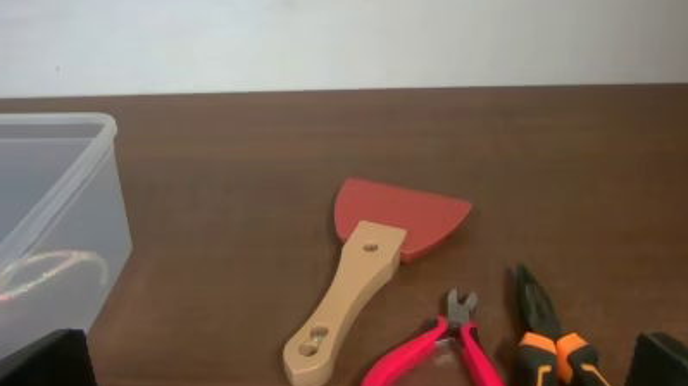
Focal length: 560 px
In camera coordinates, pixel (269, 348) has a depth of 12.6 inches.
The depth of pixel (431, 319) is 13.1 inches.
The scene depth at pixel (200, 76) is 24.7 inches.
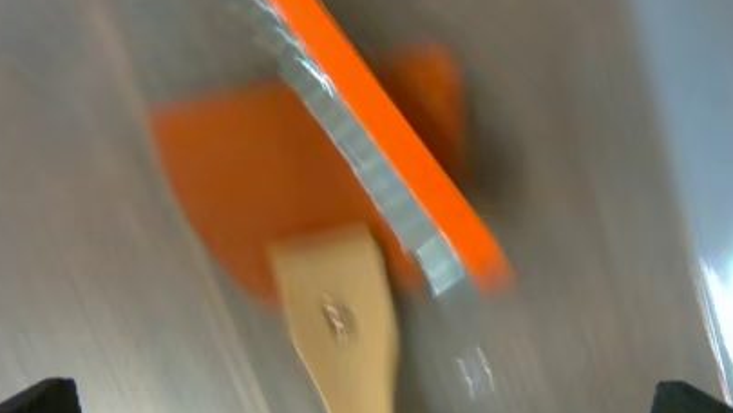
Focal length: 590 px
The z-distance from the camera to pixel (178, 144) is 7.7 inches.
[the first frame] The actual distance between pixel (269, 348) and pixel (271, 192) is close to 6.4 inches.
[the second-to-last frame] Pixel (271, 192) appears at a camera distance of 17.9 inches.
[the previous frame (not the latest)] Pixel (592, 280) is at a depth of 14.0 inches.
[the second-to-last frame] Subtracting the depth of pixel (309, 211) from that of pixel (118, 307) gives -3.0 inches.
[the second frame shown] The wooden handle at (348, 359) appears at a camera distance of 7.6 inches.
